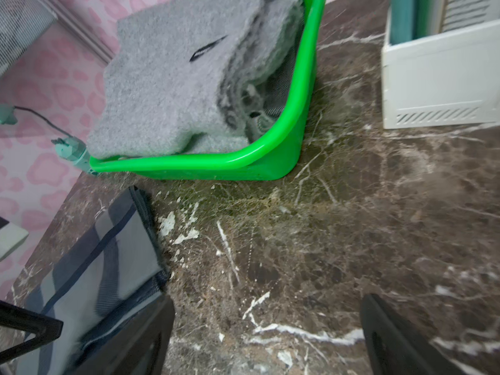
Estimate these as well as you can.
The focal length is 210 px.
Q1. For a straight-on approach to the grey cloth at pixel (146, 81), what lateral and vertical repositioning does the gripper need first?
(1) 17.2 centimeters right, then 8.2 centimeters down
(2) 17.2 centimeters right, then 8.2 centimeters up
(3) 17.2 centimeters left, then 8.2 centimeters up
(4) 17.2 centimeters left, then 8.2 centimeters down
A1. (3)

Q2. Across and up/down, how far is the green basket at pixel (215, 166) from where the TCP is pointing?
(1) 4.7 centimeters left, then 1.8 centimeters up
(2) 4.7 centimeters right, then 1.8 centimeters up
A2. (1)

Q3. Distance the end effector must still advance to draw level with the white rack at pixel (486, 72)?
(1) 6.3 centimeters
(2) 11.6 centimeters
A3. (2)

